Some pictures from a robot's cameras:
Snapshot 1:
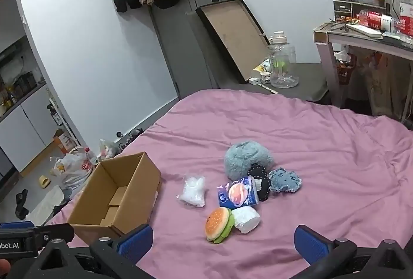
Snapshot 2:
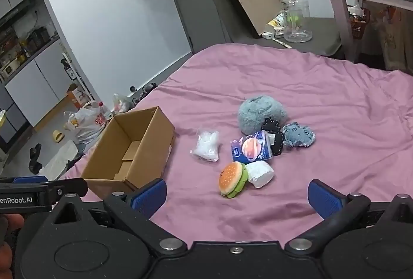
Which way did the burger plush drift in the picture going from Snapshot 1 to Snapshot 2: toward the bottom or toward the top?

toward the top

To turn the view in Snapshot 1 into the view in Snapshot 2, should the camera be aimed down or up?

down

